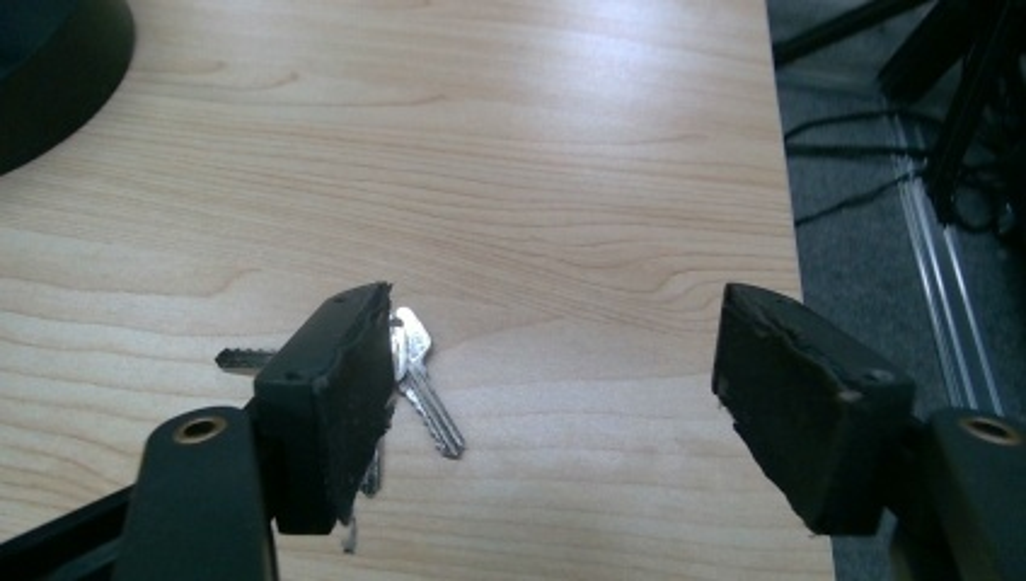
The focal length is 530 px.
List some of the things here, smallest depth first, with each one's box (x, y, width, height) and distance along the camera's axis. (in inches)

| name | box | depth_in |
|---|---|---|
| silver metal key | [361, 438, 24, 61] | 6.1 |
| silver metal key | [215, 349, 61, 26] | 6.6 |
| silver metal key | [394, 307, 71, 153] | 6.7 |
| silver metal key | [392, 322, 58, 131] | 6.9 |
| black cable | [953, 169, 54, 66] | 42.8 |
| black cable | [786, 143, 146, 17] | 43.5 |

